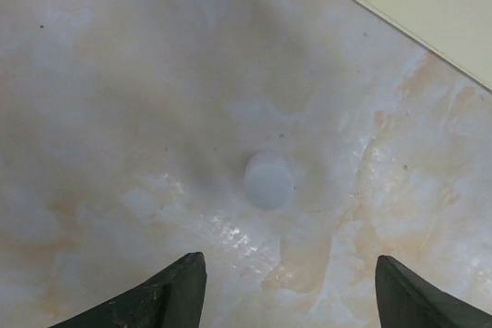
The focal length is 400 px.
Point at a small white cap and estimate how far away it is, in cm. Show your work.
Pixel: (268, 182)
Opposite edges: (244, 180), (292, 180)
Span in the image = 292 - 244 = 48 px
Real span ≈ 1.9 cm
Distance from the camera = focal length · real span / span in the image = 400 · 1.9 / 48 = 15.8 cm
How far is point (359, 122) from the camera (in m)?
0.170
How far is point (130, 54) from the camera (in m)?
0.154
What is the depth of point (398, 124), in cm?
17.1
